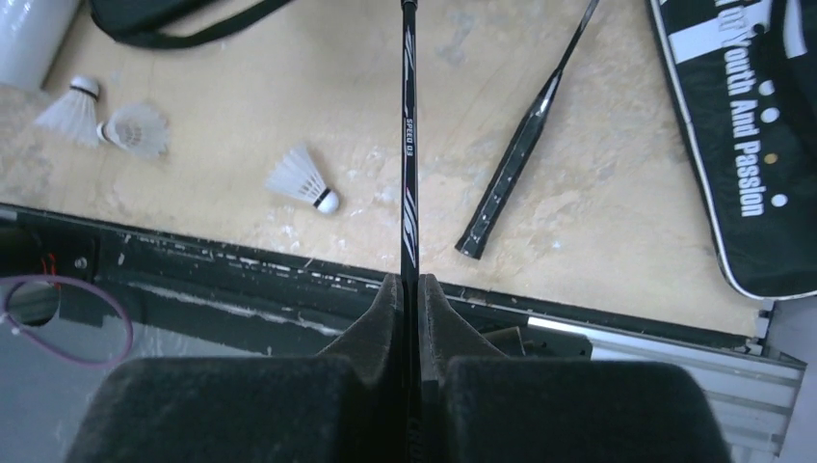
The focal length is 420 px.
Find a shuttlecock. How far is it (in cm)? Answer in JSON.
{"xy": [69, 116], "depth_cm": 49.8}
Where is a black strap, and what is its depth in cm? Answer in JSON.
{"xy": [148, 39], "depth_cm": 49.9}
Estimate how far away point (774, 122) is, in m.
0.371
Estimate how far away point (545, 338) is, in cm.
44.4
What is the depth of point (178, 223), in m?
0.517
